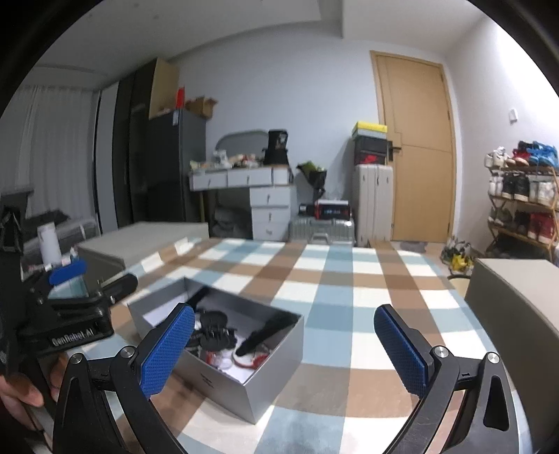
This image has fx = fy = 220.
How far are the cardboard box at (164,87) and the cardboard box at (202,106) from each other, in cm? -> 69.5 centimeters.
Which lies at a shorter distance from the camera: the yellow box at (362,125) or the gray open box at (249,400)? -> The gray open box.
